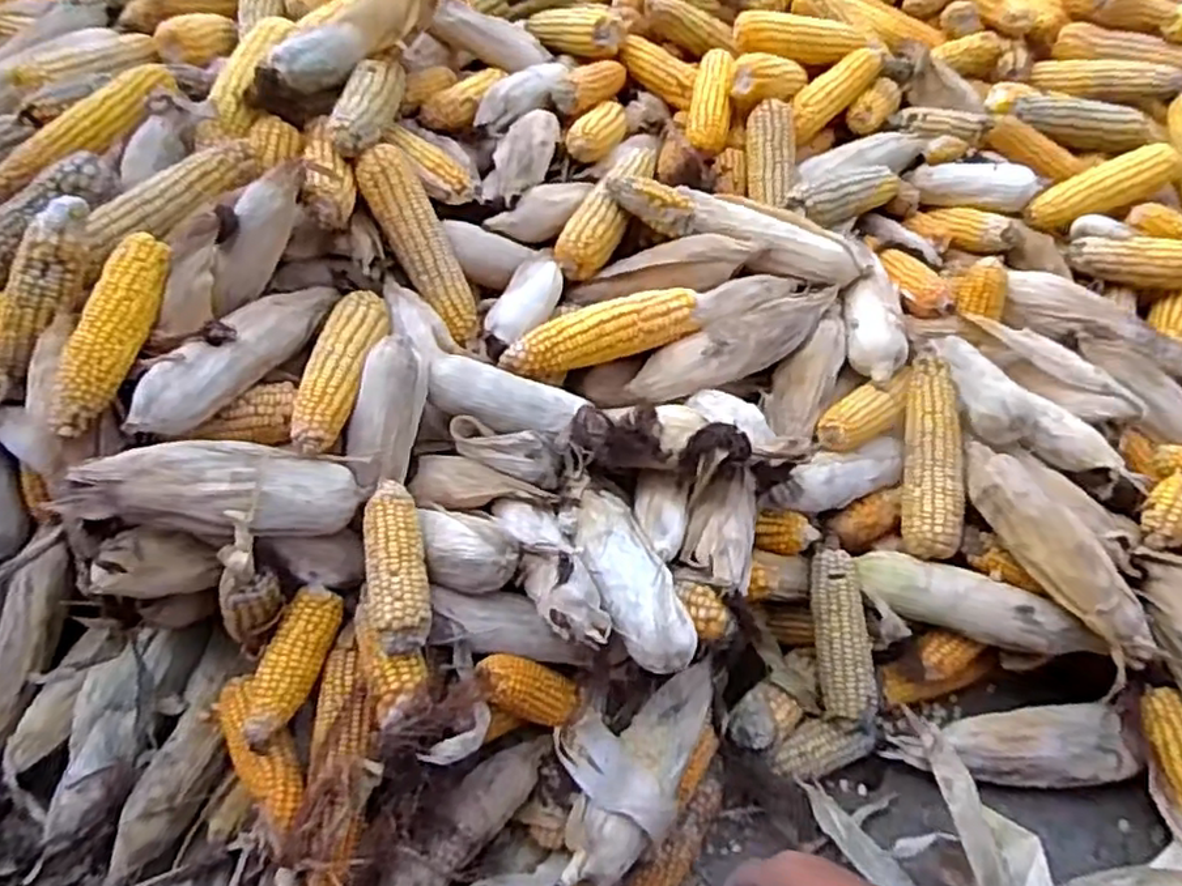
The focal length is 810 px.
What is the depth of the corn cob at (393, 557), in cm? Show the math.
Endpoints: (394, 480), (397, 653)
True size ~ 13.1 cm
Size in pixels = sqrt((397 - 394)**2 + (653 - 480)**2) = 173 px
Distance = focal length * true size / size in pixels = 810 * 13.1 / 173 = 61.3 cm
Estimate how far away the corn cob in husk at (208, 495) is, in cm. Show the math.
Endpoints: (64, 477), (365, 499)
True size ~ 22.5 cm
Size in pixels = sqrt((365 - 64)**2 + (499 - 477)**2) = 302 px
Distance = focal length * true size / size in pixels = 810 * 22.5 / 302 = 60.3 cm
